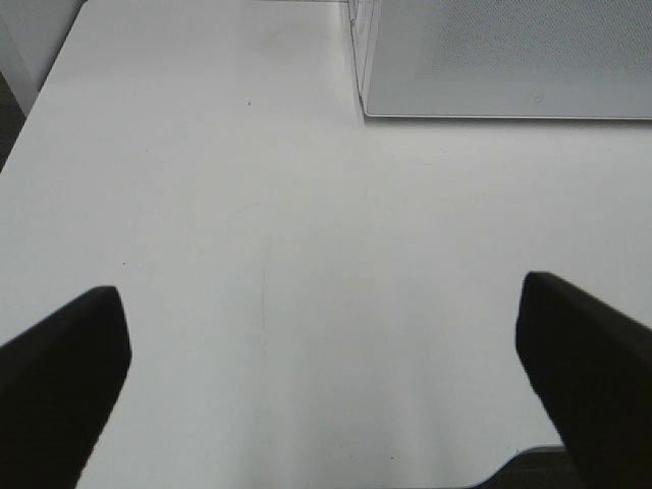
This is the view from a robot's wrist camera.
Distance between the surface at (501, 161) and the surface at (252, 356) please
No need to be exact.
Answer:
about 32 cm
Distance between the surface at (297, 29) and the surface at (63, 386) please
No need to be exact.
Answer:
about 63 cm
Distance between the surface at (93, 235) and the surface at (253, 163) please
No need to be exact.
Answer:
about 16 cm
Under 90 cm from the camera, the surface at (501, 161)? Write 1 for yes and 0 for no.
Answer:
1
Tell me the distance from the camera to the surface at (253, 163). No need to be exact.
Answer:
about 50 cm
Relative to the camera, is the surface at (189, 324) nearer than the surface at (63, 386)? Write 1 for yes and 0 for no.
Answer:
0
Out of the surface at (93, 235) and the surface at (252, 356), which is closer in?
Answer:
the surface at (252, 356)
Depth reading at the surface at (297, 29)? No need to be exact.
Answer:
about 66 cm
